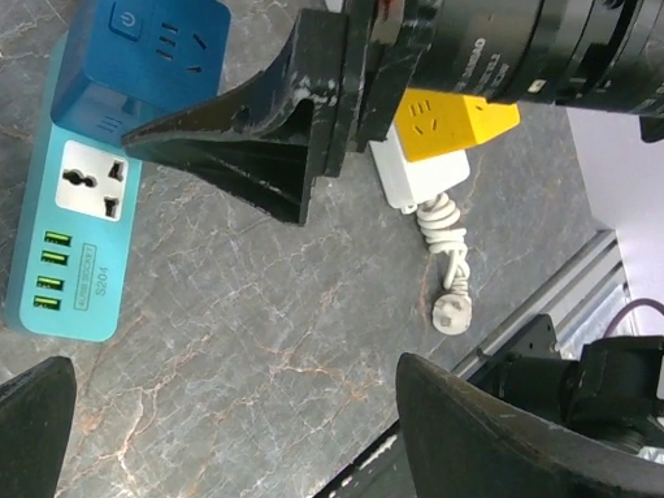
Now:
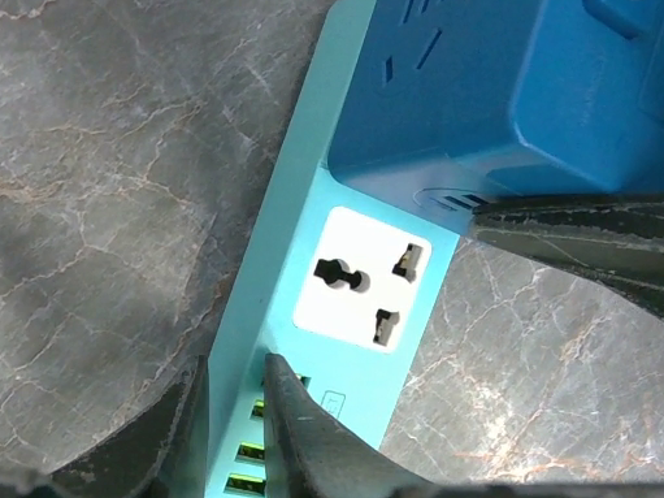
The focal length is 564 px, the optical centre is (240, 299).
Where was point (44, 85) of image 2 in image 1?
[46, 89]
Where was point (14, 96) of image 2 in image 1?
[31, 91]
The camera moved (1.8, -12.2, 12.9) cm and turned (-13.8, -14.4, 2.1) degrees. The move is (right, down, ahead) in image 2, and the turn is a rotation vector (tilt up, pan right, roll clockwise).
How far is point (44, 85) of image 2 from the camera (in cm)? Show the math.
In image 1: (46, 89)
Lens distortion: small
Without the rotation = (46, 89) rotated by (13.8, 14.4, -2.1) degrees = (171, -61)
Disparity in y = -61 - 85 = -146 px
Pixels from centre = -61 - 299 = -360 px
Depth = (focal length * move down - pixels from centre * move ahead) / disparity = (564 * (-12.2) - (-360) * 12.9) / (-146) = (-6880.8 - (-4644)) / (-146) = -2236.8 / (-146) = 15.3 cm
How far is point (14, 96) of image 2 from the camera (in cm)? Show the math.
In image 1: (31, 91)
Lens distortion: small
Without the rotation = (31, 91) rotated by (13.8, 14.4, -2.1) degrees = (156, -56)
Disparity in y = -56 - 96 = -152 px
Pixels from centre = -56 - 299 = -355 px
Depth = (focal length * move down - pixels from centre * move ahead) / disparity = (564 * (-12.2) - (-355) * 12.9) / (-152) = (-6880.8 - (-4579.5)) / (-152) = -2301.3 / (-152) = 15.1 cm
